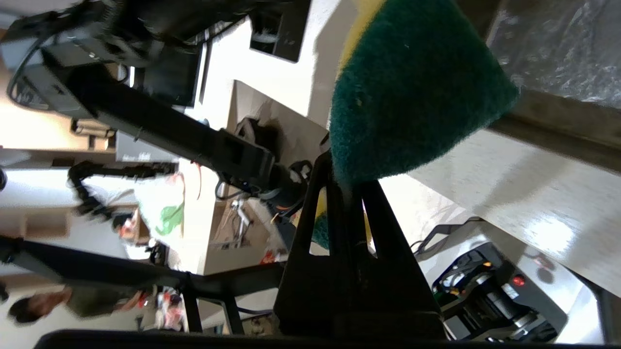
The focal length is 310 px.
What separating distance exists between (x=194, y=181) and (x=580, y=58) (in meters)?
1.437

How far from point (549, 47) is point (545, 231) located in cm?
34.7

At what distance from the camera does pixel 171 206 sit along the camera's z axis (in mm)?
1596

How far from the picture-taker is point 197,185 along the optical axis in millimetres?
1460

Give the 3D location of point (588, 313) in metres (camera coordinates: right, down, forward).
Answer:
(0.680, 0.339, 0.759)

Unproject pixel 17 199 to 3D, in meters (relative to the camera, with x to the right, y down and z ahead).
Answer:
(-2.456, 0.198, 2.575)

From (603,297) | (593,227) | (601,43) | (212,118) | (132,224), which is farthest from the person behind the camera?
(132,224)

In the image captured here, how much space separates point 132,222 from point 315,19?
4.674 m

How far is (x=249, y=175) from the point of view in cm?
57.4

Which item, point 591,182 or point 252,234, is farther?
point 252,234

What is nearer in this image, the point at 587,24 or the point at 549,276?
the point at 587,24

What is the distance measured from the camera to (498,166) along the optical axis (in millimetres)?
360

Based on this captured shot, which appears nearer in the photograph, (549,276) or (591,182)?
(591,182)

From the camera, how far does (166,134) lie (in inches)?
19.03

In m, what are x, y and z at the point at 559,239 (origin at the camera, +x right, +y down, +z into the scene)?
(0.250, 0.064, 0.311)

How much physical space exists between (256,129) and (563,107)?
2112 millimetres

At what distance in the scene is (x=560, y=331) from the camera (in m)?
0.809

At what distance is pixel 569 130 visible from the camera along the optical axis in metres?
0.474

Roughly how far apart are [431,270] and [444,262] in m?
0.061

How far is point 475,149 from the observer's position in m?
0.382

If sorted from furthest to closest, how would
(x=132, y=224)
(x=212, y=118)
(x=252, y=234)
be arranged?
(x=132, y=224)
(x=252, y=234)
(x=212, y=118)

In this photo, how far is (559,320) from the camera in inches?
31.89

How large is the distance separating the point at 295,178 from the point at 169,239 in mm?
1236
